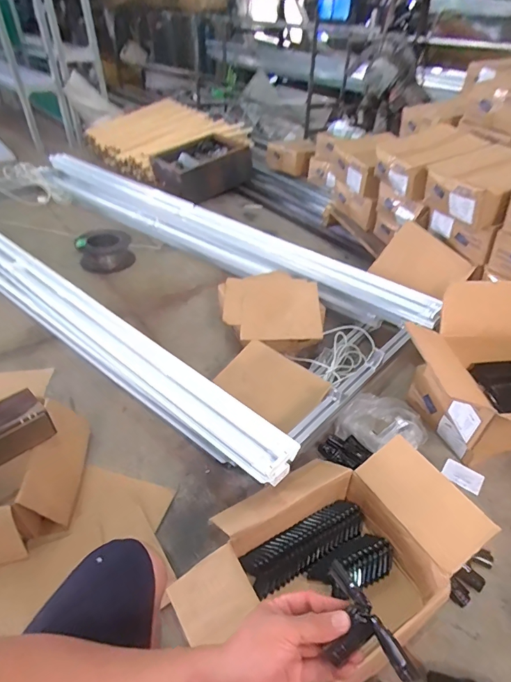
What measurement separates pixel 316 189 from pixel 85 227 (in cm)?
140.9

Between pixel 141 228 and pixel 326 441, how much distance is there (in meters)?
1.779

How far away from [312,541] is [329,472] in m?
0.151

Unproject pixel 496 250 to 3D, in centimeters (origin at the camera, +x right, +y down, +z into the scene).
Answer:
(80.4, -30.1, 135.1)

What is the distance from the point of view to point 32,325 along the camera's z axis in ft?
5.380

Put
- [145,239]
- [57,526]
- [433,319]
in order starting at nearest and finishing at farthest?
1. [57,526]
2. [433,319]
3. [145,239]

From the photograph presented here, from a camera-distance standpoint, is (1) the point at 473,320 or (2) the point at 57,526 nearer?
(2) the point at 57,526

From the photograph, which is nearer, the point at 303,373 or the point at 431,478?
the point at 431,478

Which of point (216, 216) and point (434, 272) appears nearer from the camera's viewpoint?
point (434, 272)

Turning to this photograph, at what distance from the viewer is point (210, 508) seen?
0.968 meters

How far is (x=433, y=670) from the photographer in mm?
685

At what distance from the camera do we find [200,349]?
1.513 metres

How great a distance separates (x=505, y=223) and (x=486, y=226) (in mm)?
56

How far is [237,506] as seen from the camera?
0.903m

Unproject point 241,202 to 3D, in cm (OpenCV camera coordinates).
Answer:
(-8.3, -88.5, 267.9)

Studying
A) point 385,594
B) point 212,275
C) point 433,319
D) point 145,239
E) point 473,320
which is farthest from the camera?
point 145,239

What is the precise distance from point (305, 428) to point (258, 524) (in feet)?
0.862

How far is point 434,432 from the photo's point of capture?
1118 mm

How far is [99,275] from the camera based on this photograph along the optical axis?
2043 mm

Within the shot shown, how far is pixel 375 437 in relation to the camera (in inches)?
39.99

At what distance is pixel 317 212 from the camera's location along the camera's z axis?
251.6 cm

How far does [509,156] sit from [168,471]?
1538 mm

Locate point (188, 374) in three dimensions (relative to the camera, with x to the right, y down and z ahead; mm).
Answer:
(-186, 94, 1137)
